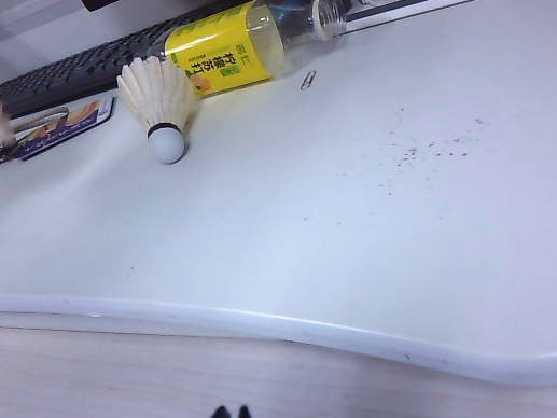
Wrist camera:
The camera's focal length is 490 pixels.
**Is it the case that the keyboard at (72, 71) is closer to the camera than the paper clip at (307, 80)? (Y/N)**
N

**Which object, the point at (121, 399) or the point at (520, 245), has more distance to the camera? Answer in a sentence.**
My answer is the point at (121, 399).

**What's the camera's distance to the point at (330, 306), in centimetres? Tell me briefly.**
Roughly 21.0 centimeters from the viewpoint.

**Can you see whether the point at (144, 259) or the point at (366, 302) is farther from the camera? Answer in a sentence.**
The point at (144, 259) is further away.

